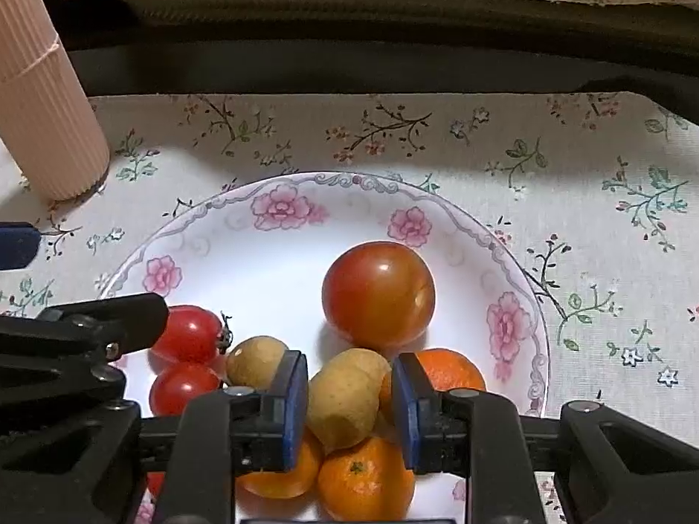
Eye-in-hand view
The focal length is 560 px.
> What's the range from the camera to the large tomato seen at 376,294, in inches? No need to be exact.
8 inches.
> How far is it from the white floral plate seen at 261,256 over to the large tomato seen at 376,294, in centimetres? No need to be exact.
8 centimetres.
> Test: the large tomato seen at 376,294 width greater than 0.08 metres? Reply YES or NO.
NO.
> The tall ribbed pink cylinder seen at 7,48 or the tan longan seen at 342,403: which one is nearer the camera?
The tan longan.
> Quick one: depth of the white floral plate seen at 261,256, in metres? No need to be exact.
0.25 metres.
